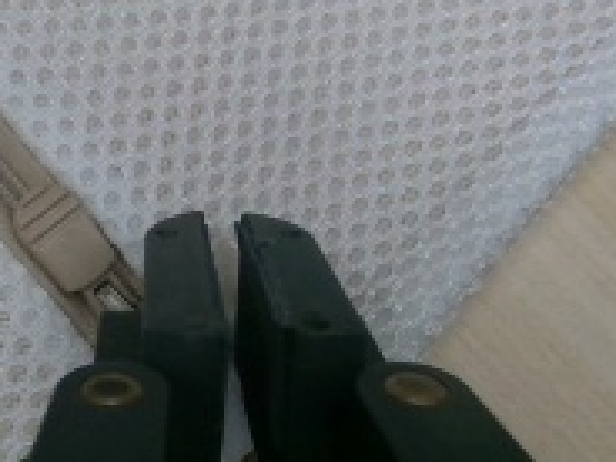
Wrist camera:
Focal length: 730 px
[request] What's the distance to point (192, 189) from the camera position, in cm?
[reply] About 10 cm
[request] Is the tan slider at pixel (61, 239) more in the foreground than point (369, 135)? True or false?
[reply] True
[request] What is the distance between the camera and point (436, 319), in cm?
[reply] About 11 cm
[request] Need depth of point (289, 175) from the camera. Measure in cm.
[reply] About 11 cm
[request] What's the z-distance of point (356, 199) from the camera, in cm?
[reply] About 11 cm
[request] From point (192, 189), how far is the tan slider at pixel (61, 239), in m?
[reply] About 0.02 m
